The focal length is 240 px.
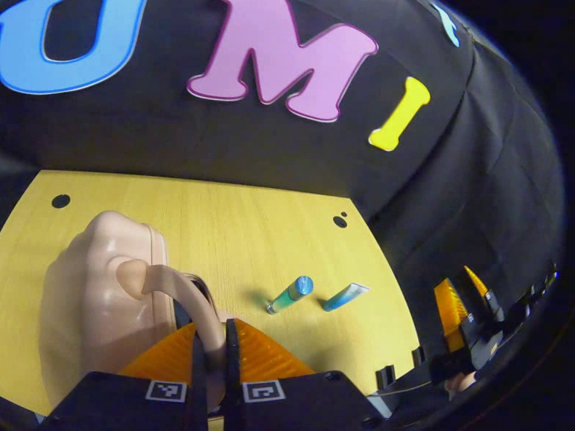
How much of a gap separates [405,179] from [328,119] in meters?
0.517

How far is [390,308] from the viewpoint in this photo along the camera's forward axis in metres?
0.596

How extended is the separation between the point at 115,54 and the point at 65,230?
1.448 feet

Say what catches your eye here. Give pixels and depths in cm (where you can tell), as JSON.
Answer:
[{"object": "slim blue-green bottle", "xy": [289, 294], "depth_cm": 38.7}, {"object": "pale wood-grain table", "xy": [247, 241], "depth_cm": 55.6}, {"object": "flat blue tube", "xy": [345, 297], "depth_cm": 46.1}, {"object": "peach suitcase", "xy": [93, 306]}]

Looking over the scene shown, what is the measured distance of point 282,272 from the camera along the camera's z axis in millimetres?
536

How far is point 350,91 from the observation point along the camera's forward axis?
460 millimetres

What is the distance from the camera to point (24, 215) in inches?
11.89

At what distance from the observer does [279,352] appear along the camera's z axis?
93 mm

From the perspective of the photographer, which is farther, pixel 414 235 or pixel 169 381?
pixel 414 235

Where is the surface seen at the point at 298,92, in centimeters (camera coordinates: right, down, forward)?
(4.0, -29.0, 43.7)

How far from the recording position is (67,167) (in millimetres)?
412

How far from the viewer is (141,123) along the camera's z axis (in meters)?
0.387

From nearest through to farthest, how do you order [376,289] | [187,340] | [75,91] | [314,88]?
[187,340] < [75,91] < [314,88] < [376,289]

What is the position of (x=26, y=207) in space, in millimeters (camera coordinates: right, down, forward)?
(-641, -26, 315)

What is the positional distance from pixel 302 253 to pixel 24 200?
0.780 m

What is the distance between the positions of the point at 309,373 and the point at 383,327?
598 millimetres

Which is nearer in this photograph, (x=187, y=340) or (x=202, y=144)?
(x=187, y=340)

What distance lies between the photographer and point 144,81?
30.4 cm
